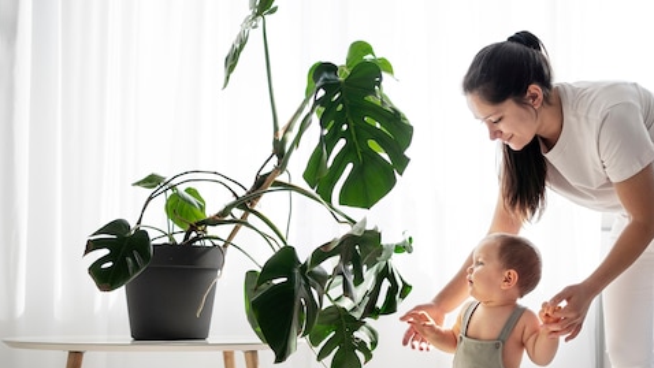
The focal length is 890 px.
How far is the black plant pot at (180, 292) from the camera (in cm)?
176.5
